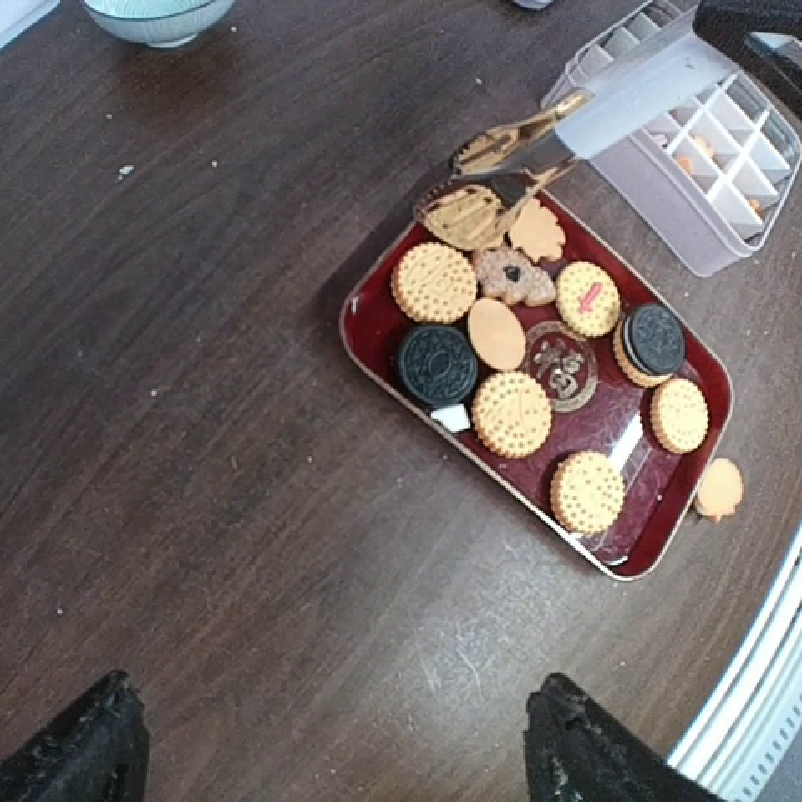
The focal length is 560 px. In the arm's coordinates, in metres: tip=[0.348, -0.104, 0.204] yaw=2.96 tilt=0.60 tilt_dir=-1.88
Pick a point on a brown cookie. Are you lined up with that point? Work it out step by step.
Brown cookie: pixel (507, 274)
Where the gripper would land if it went straight down: (301, 580)
Error right in the image ≈ 0.118 m
Error up in the image ≈ 0.172 m
Image right, in the arm's axes = (cos(yaw), sin(yaw)) = (cos(2.96), sin(2.96)) = (-0.984, 0.181)
Image up, in the arm's axes = (-sin(yaw), cos(yaw)) = (-0.181, -0.984)
Move = error right × image right + error up × image up = 0.118 × (-0.984, 0.181) + 0.172 × (-0.181, -0.984) = (-0.147, -0.148) m
Target = tip + move = (0.348, -0.104) + (-0.147, -0.148) = (0.201, -0.252) m
Distance to move = √((-0.147)² + (-0.148)²) = 0.209 m
Lined up (within 0.02 m)? 0.209 ≥ 0.02, so no
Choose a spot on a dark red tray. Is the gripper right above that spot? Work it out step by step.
Dark red tray: pixel (610, 425)
Where the gripper would land if it went straight down: (301, 580)
Error right in the image ≈ 0.188 m
Error up in the image ≈ 0.086 m
Image right, in the arm's axes = (cos(yaw), sin(yaw)) = (cos(2.96), sin(2.96)) = (-0.984, 0.181)
Image up, in the arm's axes = (-sin(yaw), cos(yaw)) = (-0.181, -0.984)
Move = error right × image right + error up × image up = 0.188 × (-0.984, 0.181) + 0.086 × (-0.181, -0.984) = (-0.201, -0.051) m
Target = tip + move = (0.348, -0.104) + (-0.201, -0.051) = (0.147, -0.155) m
Distance to move = √((-0.201)² + (-0.051)²) = 0.207 m
Lined up (within 0.02 m)? 0.207 ≥ 0.02, so no
